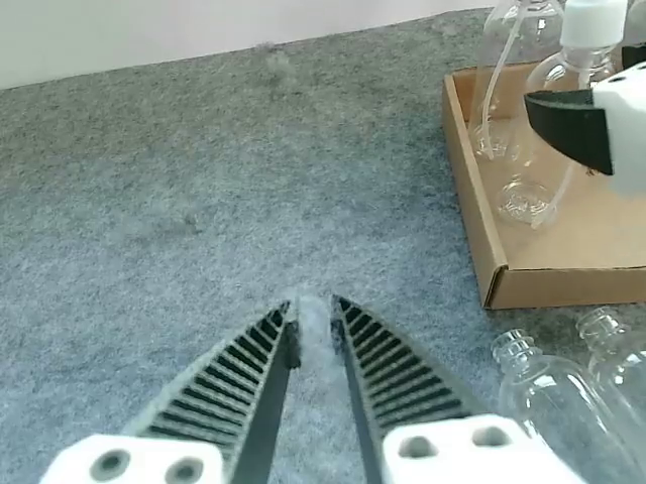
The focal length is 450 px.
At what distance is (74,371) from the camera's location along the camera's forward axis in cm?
24.6

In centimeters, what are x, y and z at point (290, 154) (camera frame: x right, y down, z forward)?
(-2.2, -6.3, 32.8)

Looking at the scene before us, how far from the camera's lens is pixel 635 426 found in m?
0.20

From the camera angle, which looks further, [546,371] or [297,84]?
[297,84]

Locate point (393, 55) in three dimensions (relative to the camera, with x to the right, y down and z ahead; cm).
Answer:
(6.0, -15.6, 38.3)

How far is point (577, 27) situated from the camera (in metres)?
0.18

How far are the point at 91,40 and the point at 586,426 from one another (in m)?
0.45

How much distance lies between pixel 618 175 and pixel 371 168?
181mm

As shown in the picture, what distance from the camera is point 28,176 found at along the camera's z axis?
343mm

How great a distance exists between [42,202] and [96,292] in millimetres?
100

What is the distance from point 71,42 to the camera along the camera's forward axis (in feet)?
1.29

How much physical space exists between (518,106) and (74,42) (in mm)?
365

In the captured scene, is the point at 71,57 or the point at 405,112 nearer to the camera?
the point at 405,112

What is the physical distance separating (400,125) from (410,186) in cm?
6.0

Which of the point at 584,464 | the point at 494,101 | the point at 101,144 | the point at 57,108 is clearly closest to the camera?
the point at 584,464

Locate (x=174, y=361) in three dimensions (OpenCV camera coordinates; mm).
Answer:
(-78, 63, 243)

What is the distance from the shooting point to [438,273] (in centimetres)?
25.6

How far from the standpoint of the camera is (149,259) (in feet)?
0.94

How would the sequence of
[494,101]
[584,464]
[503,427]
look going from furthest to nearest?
[494,101] → [584,464] → [503,427]

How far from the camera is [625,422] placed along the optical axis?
20.0cm

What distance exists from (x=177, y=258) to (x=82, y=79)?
241mm

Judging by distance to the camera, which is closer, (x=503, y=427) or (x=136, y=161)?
(x=503, y=427)

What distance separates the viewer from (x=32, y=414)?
0.770ft
